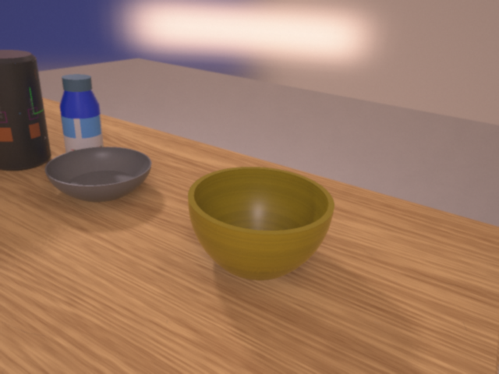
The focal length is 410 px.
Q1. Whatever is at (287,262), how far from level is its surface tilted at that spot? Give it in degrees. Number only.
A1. 69

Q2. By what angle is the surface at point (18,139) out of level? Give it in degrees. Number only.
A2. 90

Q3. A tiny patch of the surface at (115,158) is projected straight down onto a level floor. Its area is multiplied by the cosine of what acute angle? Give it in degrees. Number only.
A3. 57

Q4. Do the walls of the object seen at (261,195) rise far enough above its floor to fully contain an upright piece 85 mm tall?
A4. No

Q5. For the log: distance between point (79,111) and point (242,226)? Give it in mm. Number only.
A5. 227

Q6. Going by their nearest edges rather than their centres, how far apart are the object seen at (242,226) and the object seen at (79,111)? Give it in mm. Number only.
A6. 188

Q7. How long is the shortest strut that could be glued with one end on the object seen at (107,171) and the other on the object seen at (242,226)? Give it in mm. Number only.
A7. 87

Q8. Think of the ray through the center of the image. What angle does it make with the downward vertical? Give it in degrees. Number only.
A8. 64

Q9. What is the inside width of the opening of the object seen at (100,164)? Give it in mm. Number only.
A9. 100

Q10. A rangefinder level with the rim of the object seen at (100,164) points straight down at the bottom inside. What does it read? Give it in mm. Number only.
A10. 23

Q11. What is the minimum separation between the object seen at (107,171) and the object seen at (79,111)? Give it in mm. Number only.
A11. 4

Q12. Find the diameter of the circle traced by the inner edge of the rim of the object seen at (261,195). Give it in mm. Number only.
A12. 104

